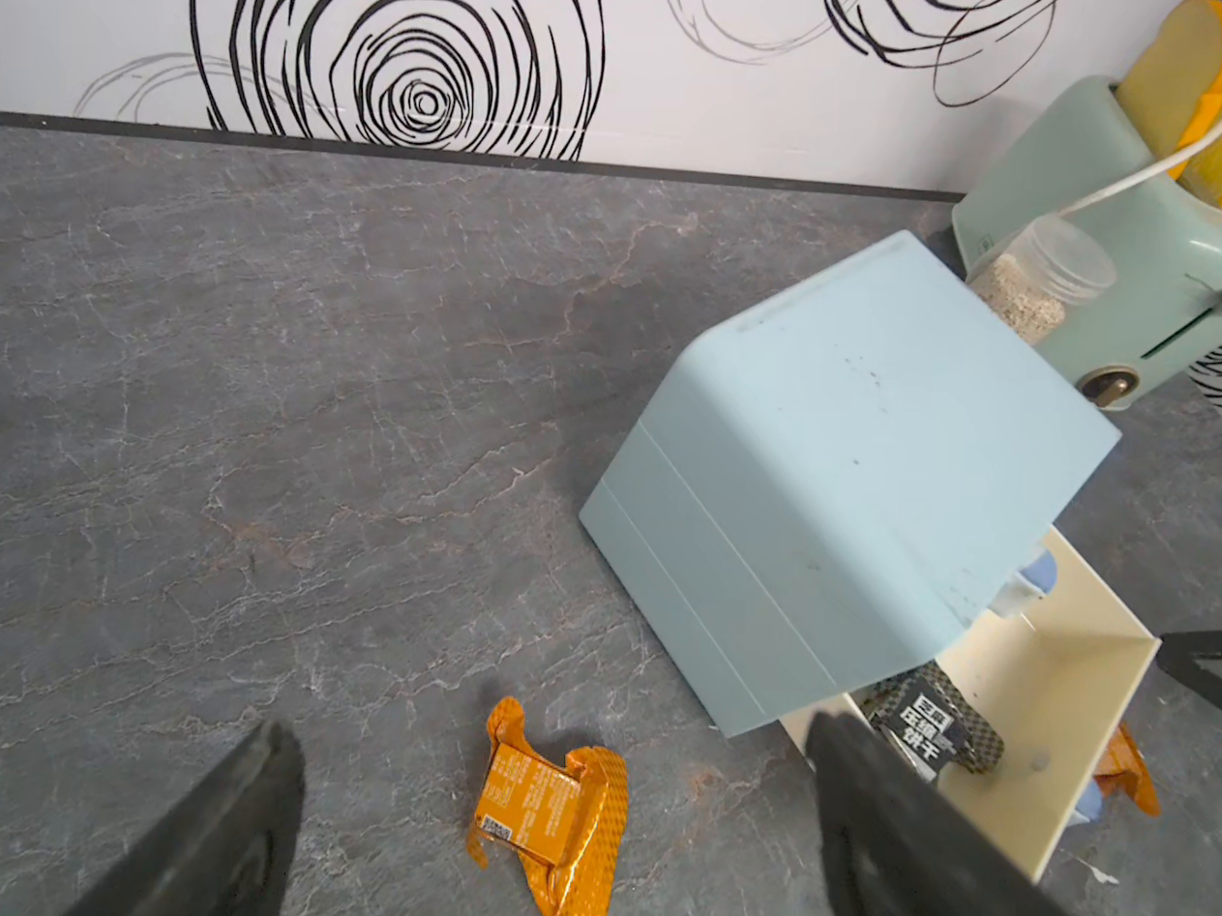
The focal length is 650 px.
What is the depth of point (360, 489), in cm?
36.0
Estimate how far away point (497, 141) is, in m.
0.578
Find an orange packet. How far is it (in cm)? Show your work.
Position in the image: (551, 811)
Endpoints: (477, 808), (622, 836)
Size in pixels = √((622 − 477)² + (836 − 808)²) = 148 px
Physical size ≈ 6.8 cm
Distance from the camera = focal length × physical size / size in pixels = 650 × 6.8 / 148 = 29.9 cm
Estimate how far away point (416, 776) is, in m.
0.292
